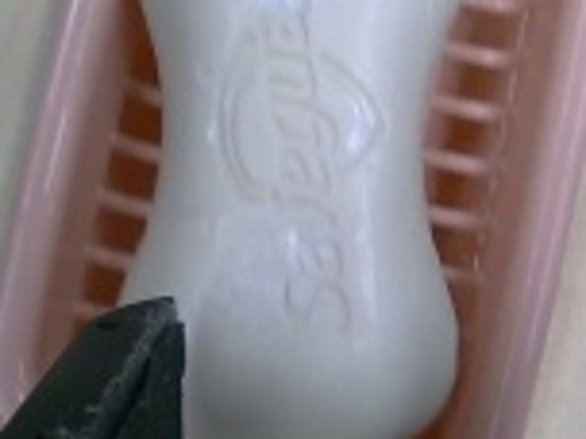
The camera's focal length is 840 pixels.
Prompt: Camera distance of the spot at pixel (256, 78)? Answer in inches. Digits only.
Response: 4.7

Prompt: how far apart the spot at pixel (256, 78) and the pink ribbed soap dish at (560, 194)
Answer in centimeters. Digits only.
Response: 5.1

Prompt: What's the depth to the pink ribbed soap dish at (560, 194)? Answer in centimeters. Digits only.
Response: 13.1

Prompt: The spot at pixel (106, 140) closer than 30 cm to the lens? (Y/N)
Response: Y

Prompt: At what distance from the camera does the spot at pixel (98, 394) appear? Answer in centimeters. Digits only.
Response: 7.5

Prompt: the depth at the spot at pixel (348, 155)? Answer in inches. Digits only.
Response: 4.6

